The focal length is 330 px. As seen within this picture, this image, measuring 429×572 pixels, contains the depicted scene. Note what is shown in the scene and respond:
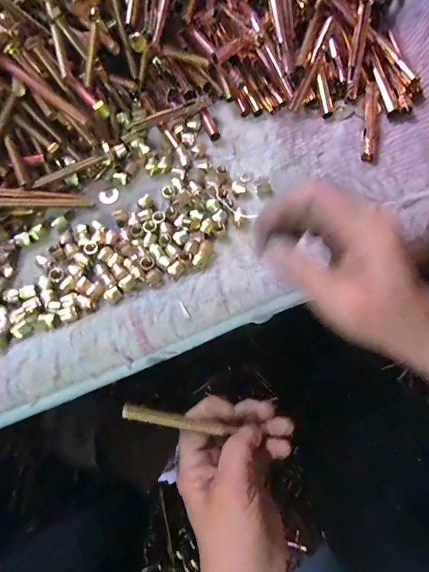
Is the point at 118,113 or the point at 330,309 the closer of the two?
the point at 330,309

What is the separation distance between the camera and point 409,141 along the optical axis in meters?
0.317

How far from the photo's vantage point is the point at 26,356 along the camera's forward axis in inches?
10.43

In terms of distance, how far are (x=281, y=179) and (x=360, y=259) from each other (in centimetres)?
17.6

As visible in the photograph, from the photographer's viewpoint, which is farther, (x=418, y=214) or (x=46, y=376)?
(x=418, y=214)

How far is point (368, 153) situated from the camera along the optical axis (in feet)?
1.013

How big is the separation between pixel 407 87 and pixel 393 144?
0.060 meters

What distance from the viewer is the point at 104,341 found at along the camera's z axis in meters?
0.268

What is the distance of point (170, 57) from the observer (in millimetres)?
363

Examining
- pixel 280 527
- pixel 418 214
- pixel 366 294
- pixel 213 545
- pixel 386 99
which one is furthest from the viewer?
pixel 386 99

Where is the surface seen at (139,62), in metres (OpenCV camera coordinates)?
(-0.079, -0.236, 0.355)

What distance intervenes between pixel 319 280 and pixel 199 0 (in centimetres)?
33.9

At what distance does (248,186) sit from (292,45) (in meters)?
0.147

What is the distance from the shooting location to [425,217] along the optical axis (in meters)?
0.288

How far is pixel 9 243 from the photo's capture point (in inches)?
12.02

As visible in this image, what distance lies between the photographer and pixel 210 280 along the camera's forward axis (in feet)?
0.921

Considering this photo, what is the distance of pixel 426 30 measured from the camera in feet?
1.076

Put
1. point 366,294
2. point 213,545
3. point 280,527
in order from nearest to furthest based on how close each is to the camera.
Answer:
point 366,294
point 213,545
point 280,527

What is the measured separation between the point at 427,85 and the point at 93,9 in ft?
1.094

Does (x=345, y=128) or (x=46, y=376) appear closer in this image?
(x=46, y=376)

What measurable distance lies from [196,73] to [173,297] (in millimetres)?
251

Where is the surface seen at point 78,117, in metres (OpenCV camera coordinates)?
(-0.119, -0.147, 0.295)

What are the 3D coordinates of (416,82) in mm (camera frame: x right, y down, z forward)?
(195, -196, 322)
